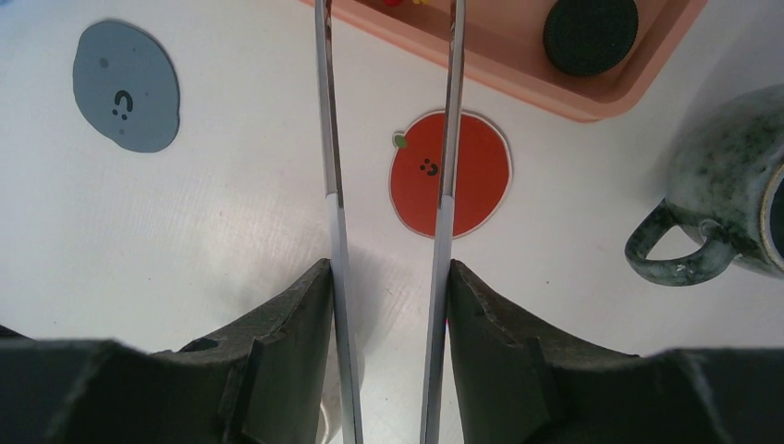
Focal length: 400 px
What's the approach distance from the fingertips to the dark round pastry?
about 131 millimeters
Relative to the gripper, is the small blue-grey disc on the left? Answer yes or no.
yes
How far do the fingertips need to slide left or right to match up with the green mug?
right 156 millimeters
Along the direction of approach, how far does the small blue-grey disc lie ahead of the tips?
about 172 millimeters
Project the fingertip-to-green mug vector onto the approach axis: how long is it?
about 43 millimeters
